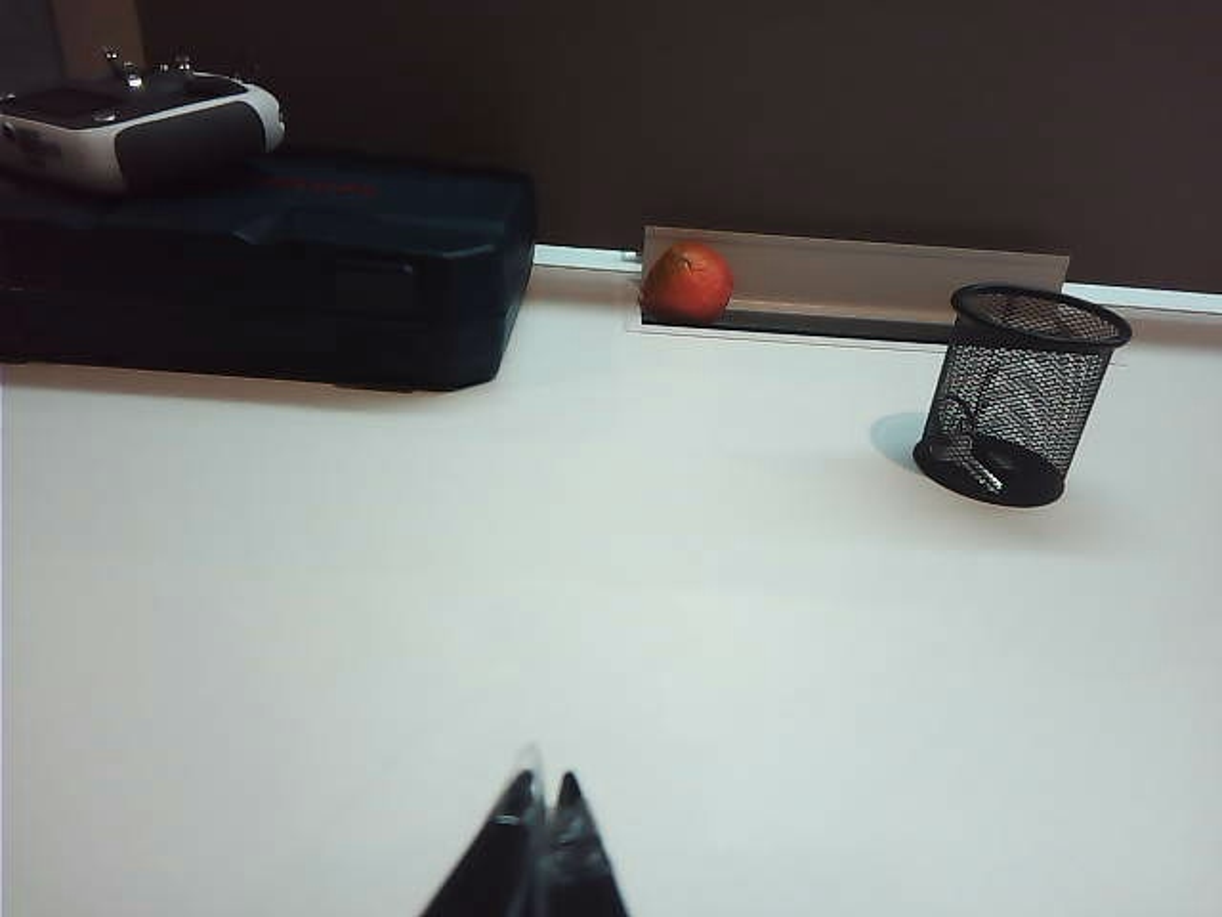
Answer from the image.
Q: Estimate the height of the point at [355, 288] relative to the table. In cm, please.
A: Measured up from the table, the point at [355, 288] is at 6.5 cm.
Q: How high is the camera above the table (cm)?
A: The lens's height over the table is 23.6 cm.
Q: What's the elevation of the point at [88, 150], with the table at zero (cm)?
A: The point at [88, 150] is 12.4 cm above the table.
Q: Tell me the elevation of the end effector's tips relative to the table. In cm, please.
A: The tool tip's height over the table is 15.6 cm.
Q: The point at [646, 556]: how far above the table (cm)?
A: Measured up from the table, the point at [646, 556] is at 0.0 cm.
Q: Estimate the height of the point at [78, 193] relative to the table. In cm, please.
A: Relative to the table, the height of the point at [78, 193] is 9.7 cm.
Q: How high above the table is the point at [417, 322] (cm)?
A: The point at [417, 322] is 4.6 cm above the table.
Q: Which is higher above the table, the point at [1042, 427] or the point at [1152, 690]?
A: The one that's higher is the point at [1042, 427].
